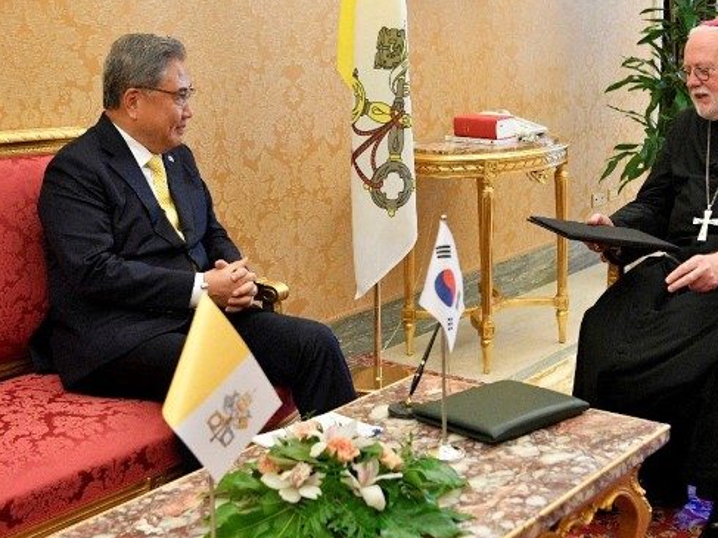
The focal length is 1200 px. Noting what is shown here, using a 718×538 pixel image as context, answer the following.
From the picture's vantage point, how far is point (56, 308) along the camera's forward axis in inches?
135

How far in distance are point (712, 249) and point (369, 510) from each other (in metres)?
1.91

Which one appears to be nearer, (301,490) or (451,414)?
(301,490)

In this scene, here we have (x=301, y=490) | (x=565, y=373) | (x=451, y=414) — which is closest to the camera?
(x=301, y=490)

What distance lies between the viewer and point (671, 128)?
4.11 metres

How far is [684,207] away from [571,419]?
129cm

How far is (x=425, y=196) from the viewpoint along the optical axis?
17.8 feet

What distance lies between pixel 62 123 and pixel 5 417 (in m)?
1.13

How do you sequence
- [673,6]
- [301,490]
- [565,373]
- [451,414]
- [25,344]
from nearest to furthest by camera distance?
[301,490]
[451,414]
[25,344]
[565,373]
[673,6]

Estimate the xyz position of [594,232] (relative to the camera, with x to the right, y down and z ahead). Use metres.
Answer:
(0.72, -0.11, 3.63)

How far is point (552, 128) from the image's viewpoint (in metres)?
6.28

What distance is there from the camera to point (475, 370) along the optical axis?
501cm

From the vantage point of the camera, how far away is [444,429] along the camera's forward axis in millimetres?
2699

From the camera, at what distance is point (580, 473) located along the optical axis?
99.9 inches

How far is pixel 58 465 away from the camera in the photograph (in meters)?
2.85

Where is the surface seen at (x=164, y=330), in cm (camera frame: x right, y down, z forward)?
(-54, 17, 337)

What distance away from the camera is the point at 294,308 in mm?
4780

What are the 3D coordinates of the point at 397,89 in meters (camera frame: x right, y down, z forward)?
(0.14, -0.64, 4.26)

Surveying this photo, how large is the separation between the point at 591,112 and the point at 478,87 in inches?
47.6

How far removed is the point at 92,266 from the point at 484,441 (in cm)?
124

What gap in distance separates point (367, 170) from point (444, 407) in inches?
68.5

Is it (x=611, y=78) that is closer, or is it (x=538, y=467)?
(x=538, y=467)

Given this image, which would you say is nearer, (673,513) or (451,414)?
(451,414)
